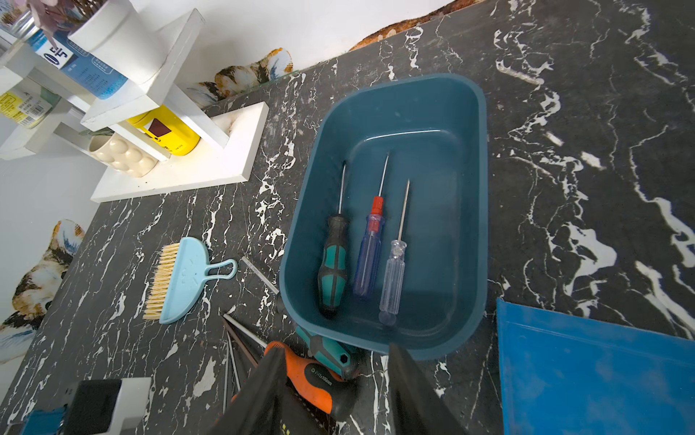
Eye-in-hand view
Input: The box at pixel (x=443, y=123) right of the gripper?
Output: Yes.
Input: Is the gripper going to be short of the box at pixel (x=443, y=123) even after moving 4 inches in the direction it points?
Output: Yes.
